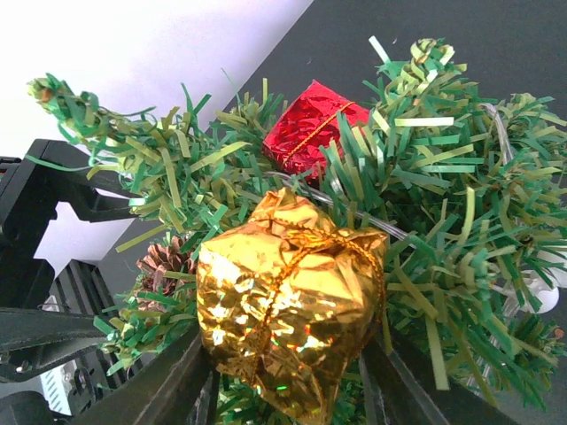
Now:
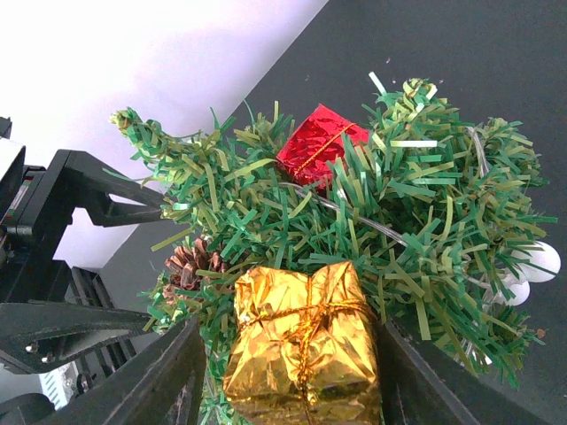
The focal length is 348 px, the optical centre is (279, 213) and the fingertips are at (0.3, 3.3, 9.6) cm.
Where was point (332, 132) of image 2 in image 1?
[328, 112]
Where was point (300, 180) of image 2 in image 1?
[290, 168]
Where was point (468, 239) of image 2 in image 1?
[490, 241]
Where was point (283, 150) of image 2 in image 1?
[271, 134]
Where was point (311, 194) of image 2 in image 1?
[299, 184]
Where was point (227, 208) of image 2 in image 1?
[196, 203]
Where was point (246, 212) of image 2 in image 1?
[219, 207]
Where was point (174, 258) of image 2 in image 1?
[148, 259]
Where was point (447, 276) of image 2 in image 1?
[468, 291]
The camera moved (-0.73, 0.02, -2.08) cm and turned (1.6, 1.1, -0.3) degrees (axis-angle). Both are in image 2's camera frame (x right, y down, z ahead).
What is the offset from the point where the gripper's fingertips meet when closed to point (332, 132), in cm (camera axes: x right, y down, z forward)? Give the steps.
Match in image 1: (328, 112)
Lens distortion: small
With the camera's turn undone = (328, 112) rotated by (-1.6, -1.1, 0.3) degrees = (321, 123)
Shift in x = 321 - 332 = -11 px
Pixels from centre = 321 - 279 = 42 px
Depth = (focal length * move right - pixels from centre * move ahead) / shift = (348 * (-0.73) - 42 * (-2.08)) / (-11) = (-254.04 - (-87.36)) / (-11) = -166.68 / (-11) = 15.2 cm
Right of the camera = (x - centre x) * depth / focal length = (332 - 279) * 15.2 / 348 = 2.3 cm
Down from the camera = (y - centre y) * depth / focal length = (132 - 213) * 15.2 / 348 = -3.5 cm
Offset = (right, down, depth) - fingertips = (2.3, -3.5, 15.2) - (0.3, 3.3, 9.6) = (2.0, -6.8, 5.6) cm
Would closing now pinch that exact spot? no
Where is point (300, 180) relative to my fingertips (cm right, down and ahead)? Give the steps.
Match in image 1: (290, 168)
Lens distortion: small
With the camera's turn undone = (290, 168) rotated by (-1.6, -1.1, 0.3) degrees = (283, 178)
Shift in x = 283 - 300 = -17 px
Pixels from centre = 283 - 279 = 4 px
Depth = (focal length * move right - pixels from centre * move ahead) / shift = (348 * (-0.73) - 4 * (-2.08)) / (-17) = (-254.04 - (-8.32)) / (-17) = -245.72 / (-17) = 14.5 cm
Right of the camera = (x - centre x) * depth / focal length = (300 - 279) * 14.5 / 348 = 0.9 cm
Down from the camera = (y - centre y) * depth / focal length = (180 - 213) * 14.5 / 348 = -1.4 cm
Offset = (right, down, depth) - fingertips = (0.9, -1.4, 14.5) - (0.3, 3.3, 9.6) = (0.6, -4.7, 4.9) cm
Would closing now pinch that exact spot? no
